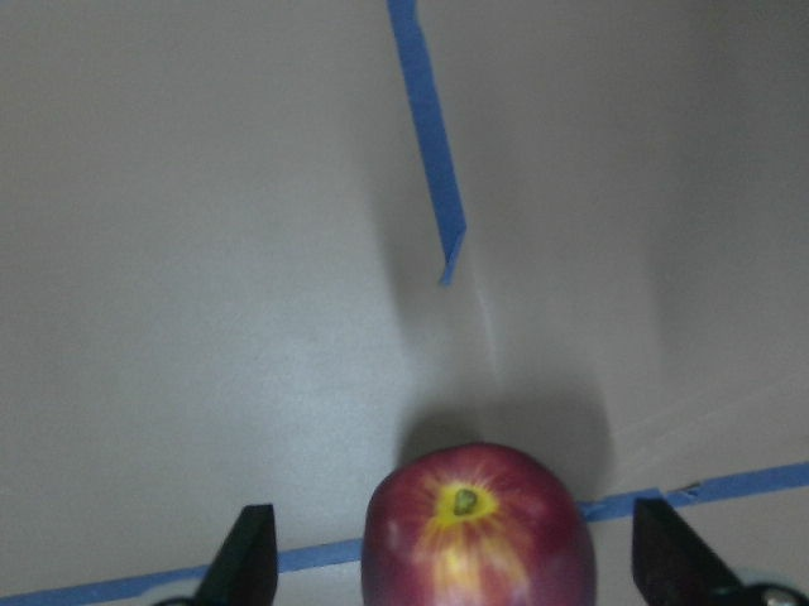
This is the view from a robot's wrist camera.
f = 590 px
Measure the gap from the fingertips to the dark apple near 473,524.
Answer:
1 in.
